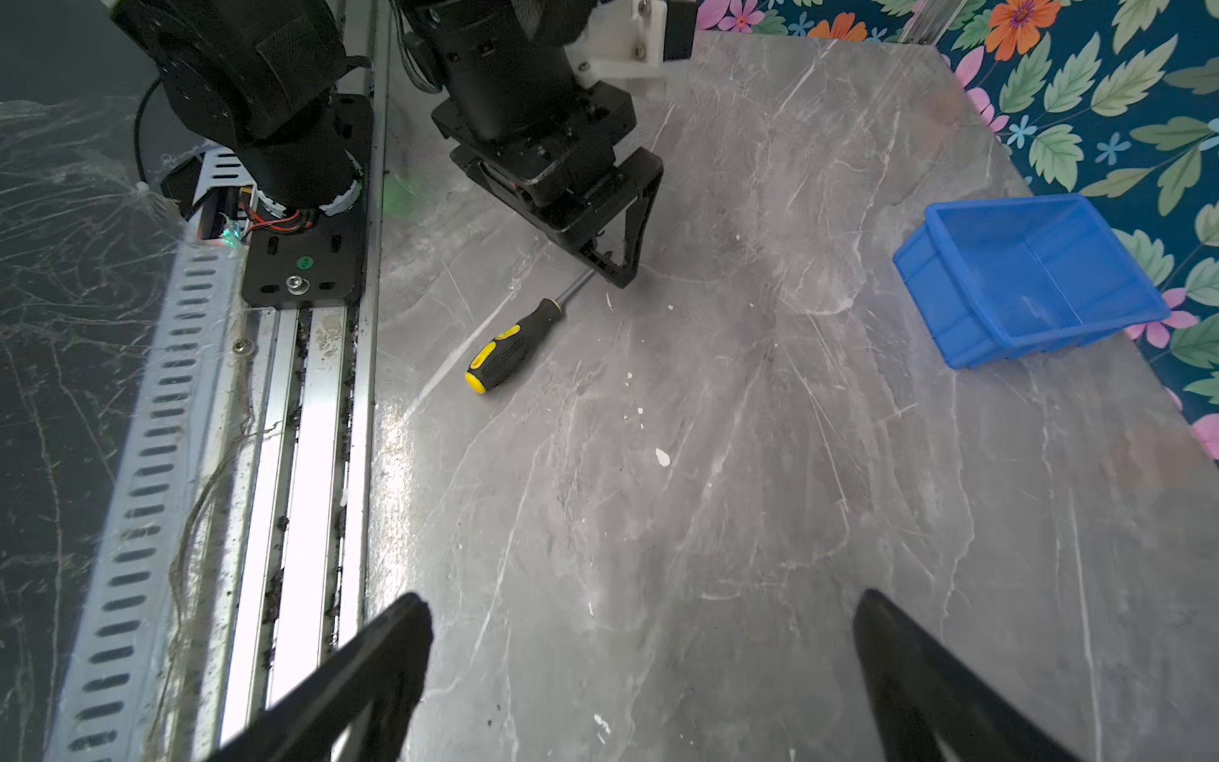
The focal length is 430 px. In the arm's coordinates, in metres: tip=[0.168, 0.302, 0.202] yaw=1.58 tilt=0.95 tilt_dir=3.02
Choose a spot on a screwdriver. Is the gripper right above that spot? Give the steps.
Screwdriver: pixel (514, 345)
Where the gripper would land: (570, 605)
Gap right in the picture ≈ -0.050 m
Gap up in the picture ≈ 0.155 m
Picture right, in the arm's axes = (cos(yaw), sin(yaw)) = (cos(1.58), sin(1.58)) = (-0.009, 1.000)
Picture up, in the arm's axes = (-sin(yaw), cos(yaw)) = (-1.000, -0.009)
Move = gap right × picture right + gap up × picture up = -0.050 × (-0.009, 1.000) + 0.155 × (-1.000, -0.009) = (-0.155, -0.051) m
Goal = tip + move = (0.168, 0.302) + (-0.155, -0.051) = (0.013, 0.251) m
Length of the move = √((-0.155)² + (-0.051)²) = 0.163 m
Lined up (within 0.02 m)? 0.163 ≥ 0.02, so no
